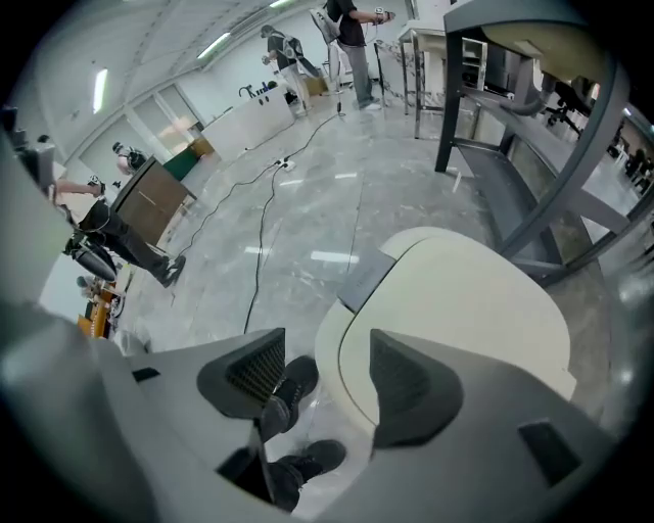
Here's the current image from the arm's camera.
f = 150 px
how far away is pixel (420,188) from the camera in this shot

668mm

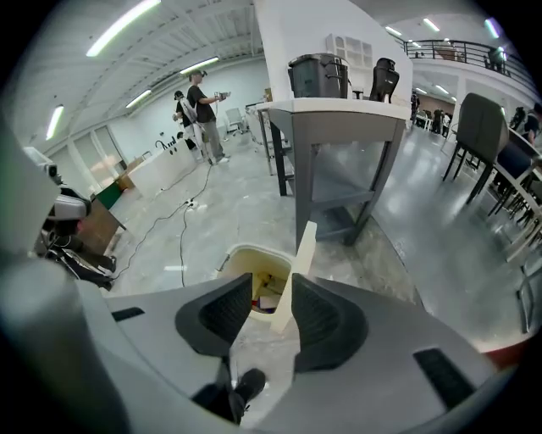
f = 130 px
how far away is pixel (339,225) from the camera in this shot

691mm

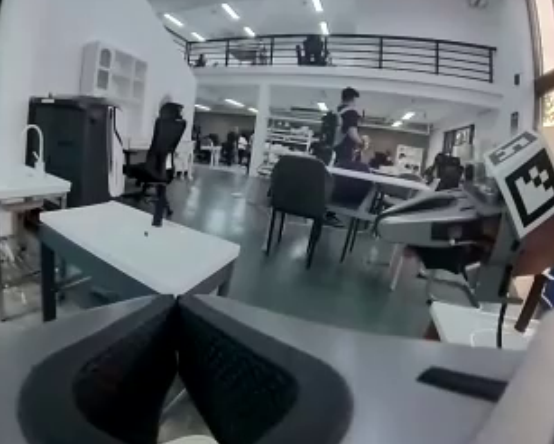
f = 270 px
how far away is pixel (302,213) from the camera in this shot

1990mm

